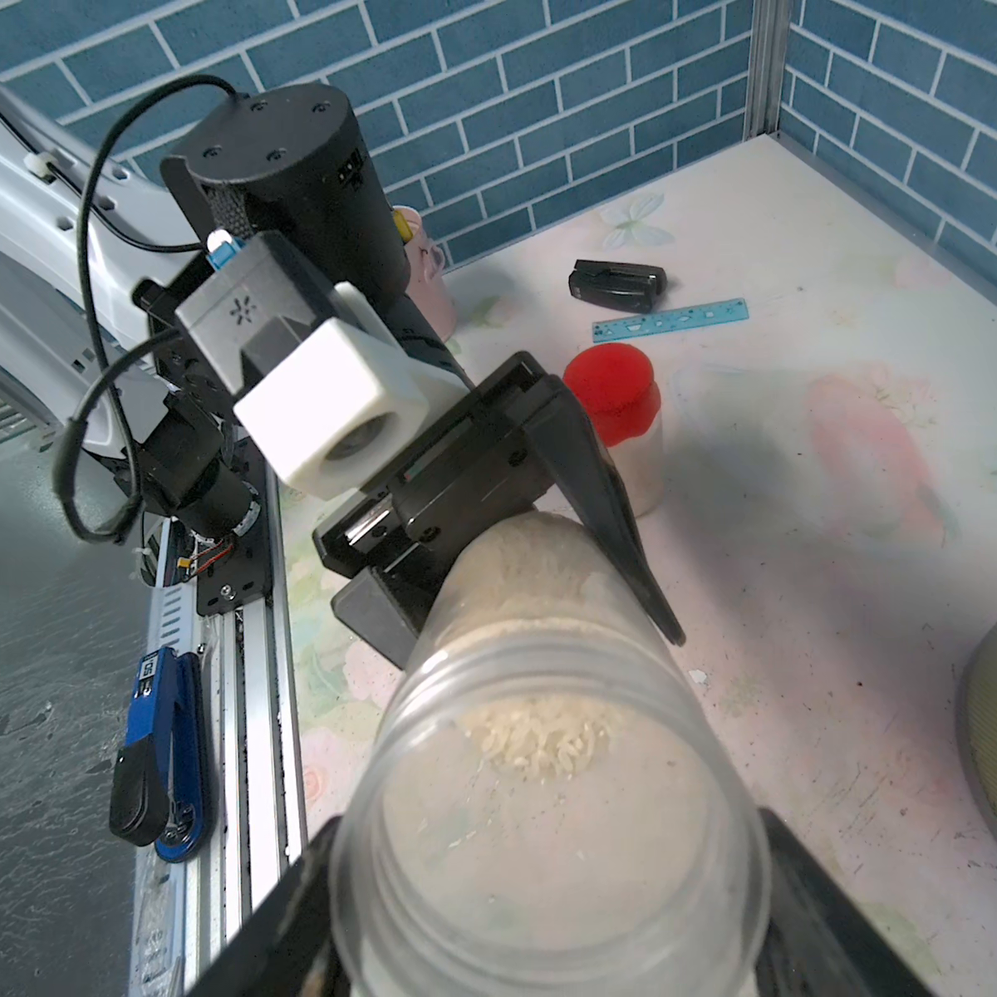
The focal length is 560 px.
**Question:** side-to-side offset of the red cap at column 607, row 379 from fingertips
(Unit: cm) Reply in plain English.
**Answer:** That's 4.9 centimeters right.

**Question:** Tell me the along-axis distance from the gripper's tips to the red cap at column 607, row 379. (Unit: cm) Reply in plain English.
**Answer:** About 33.6 centimeters, forward only.

